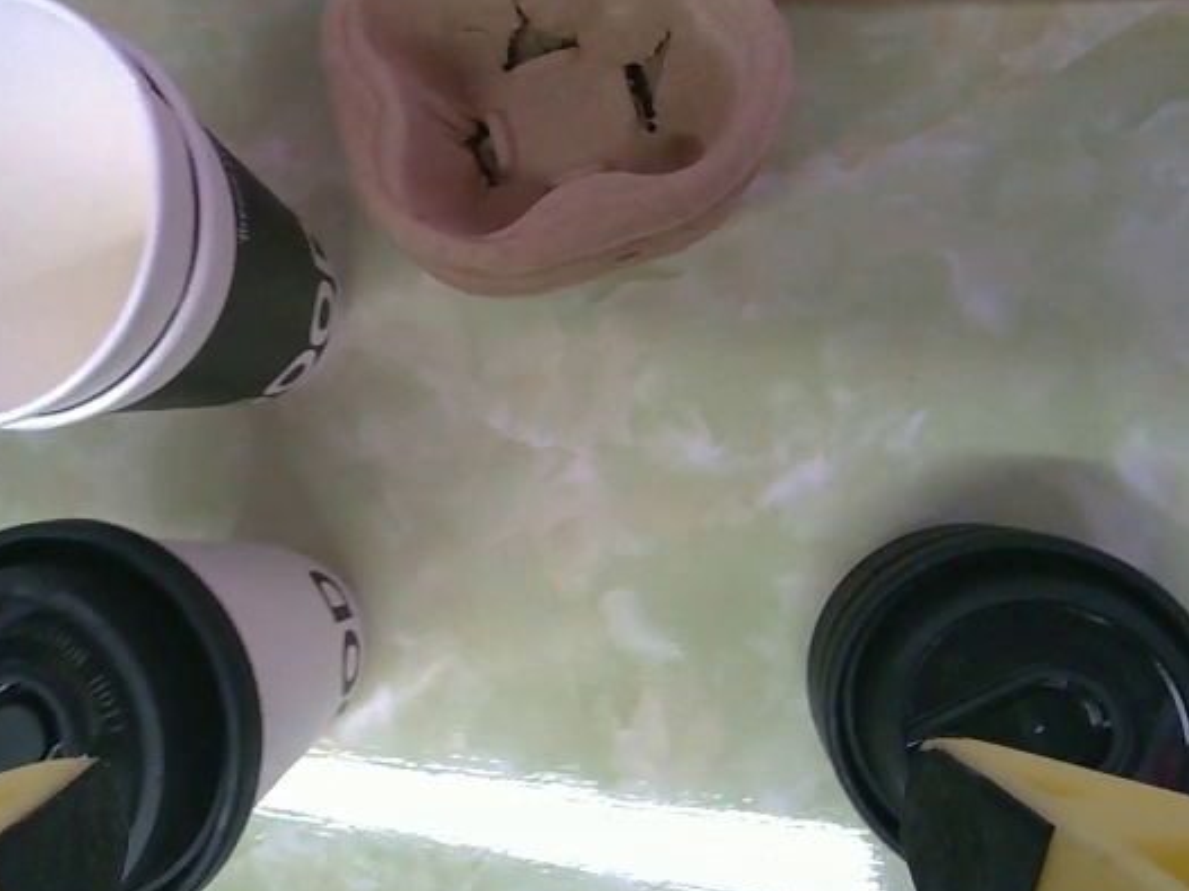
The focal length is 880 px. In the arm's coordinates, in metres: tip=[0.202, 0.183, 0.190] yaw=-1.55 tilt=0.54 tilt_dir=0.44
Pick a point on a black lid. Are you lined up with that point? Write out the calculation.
Black lid: pixel (62, 639)
Spot straight below the gripper: (648, 597)
Error right in the picture ≈ -0.103 m
Error up in the picture ≈ 0.005 m (measured parallel to the ground, though from here the point appears below the landing spot)
Picture right, in the arm's axes = (cos(yaw), sin(yaw)) = (cos(-1.55), sin(-1.55)) = (0.021, -1.000)
Picture up, in the arm's axes = (-sin(yaw), cos(yaw)) = (1.000, 0.021)
Move = error right × picture right + error up × picture up = -0.103 × (0.021, -1.000) + 0.005 × (1.000, 0.021) = (0.003, 0.103) m
New position = tip + move = (0.202, 0.183) + (0.003, 0.103) = (0.205, 0.286) m
Length of the move = √(0.003² + 0.103²) = 0.103 m
Lined up (within 0.02 m)? 0.103 ≥ 0.02, so no
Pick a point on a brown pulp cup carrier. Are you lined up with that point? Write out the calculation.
Brown pulp cup carrier: pixel (562, 75)
Spot straight below the gripper: (648, 597)
Error right in the picture ≈ -0.017 m
Error up in the picture ≈ 0.150 m
Picture right, in the arm's axes = (cos(yaw), sin(yaw)) = (cos(-1.55), sin(-1.55)) = (0.021, -1.000)
Picture up, in the arm's axes = (-sin(yaw), cos(yaw)) = (1.000, 0.021)
Move = error right × picture right + error up × picture up = -0.017 × (0.021, -1.000) + 0.150 × (1.000, 0.021) = (0.150, 0.020) m
New position = tip + move = (0.202, 0.183) + (0.150, 0.020) = (0.352, 0.203) m
Length of the move = √(0.150² + 0.020²) = 0.151 m
Lined up (within 0.02 m)? 0.151 ≥ 0.02, so no
